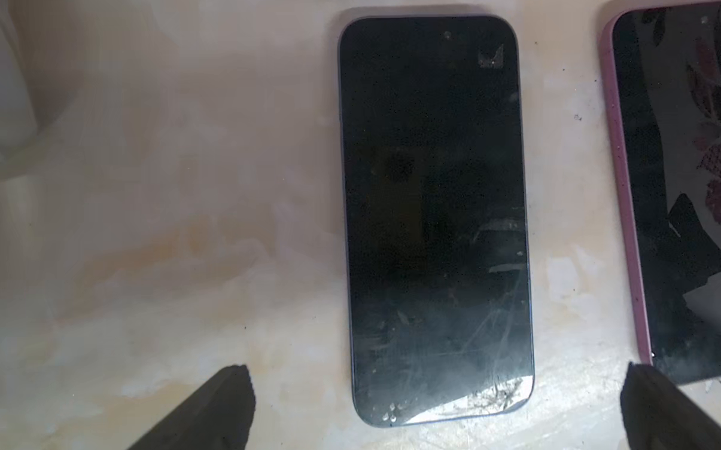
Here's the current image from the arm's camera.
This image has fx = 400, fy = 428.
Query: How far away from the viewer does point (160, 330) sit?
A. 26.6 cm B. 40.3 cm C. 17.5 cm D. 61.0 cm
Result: C
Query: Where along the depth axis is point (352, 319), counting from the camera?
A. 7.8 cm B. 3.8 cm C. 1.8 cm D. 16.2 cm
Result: D
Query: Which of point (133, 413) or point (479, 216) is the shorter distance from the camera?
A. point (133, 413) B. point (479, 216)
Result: B
